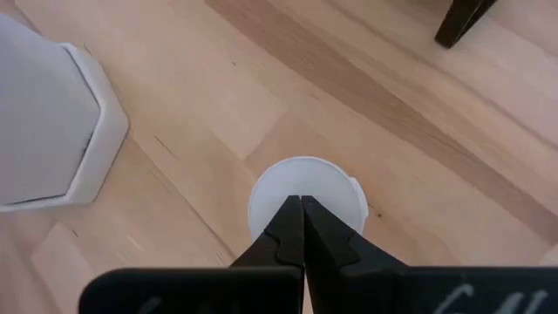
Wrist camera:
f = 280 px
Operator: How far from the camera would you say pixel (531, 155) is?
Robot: 14 cm
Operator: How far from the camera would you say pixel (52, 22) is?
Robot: 20 cm
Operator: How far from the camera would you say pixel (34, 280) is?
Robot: 20 cm
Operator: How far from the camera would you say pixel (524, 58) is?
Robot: 14 cm
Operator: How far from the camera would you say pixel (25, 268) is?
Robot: 20 cm
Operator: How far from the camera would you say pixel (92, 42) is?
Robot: 19 cm
